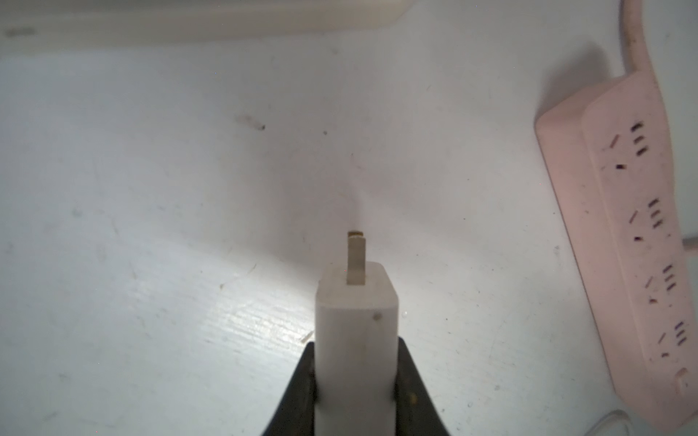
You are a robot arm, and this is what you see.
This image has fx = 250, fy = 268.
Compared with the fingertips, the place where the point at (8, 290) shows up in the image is higher.
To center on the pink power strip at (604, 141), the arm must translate right.
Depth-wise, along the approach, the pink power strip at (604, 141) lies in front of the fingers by 6 centimetres.
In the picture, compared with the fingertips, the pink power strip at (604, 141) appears higher.
